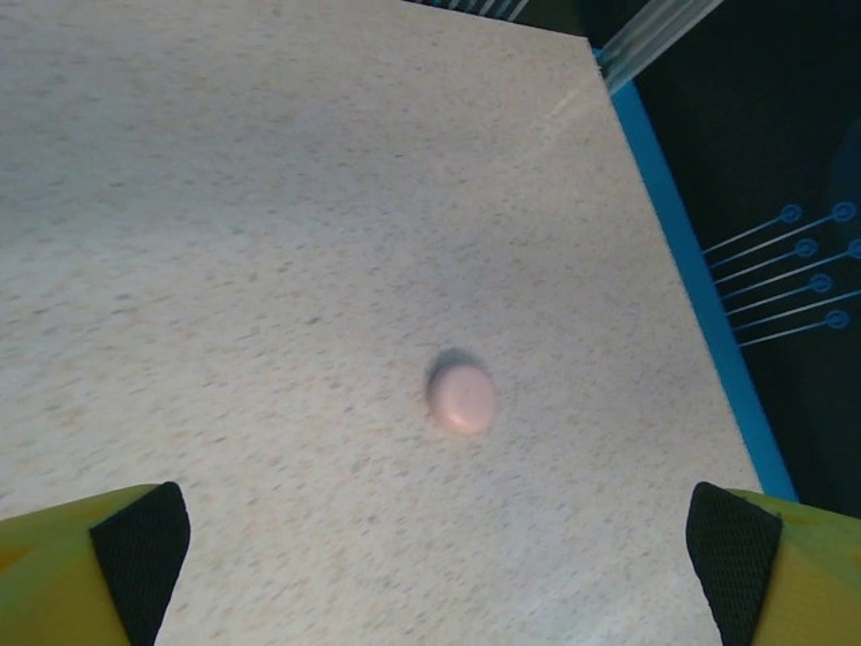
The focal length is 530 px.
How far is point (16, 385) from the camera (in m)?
0.255
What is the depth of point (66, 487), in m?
0.253
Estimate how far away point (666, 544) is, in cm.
42.4
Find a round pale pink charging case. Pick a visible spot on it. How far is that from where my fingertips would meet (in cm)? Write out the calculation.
Where the fingertips would meet: pixel (437, 514), depth ≈ 9.3 cm
Round pale pink charging case: pixel (464, 404), depth ≈ 35.0 cm
Ahead = object depth − fingertip depth = 35.0 − 9.3 = 25.7 cm
Right of the fingertips ≈ 2.2 cm
Down from the fingertips ≈ 2.1 cm
Distance = √(ahead² + right² + down²) = √(25.7² + 2.2² + 2.1²) = 25.9 cm
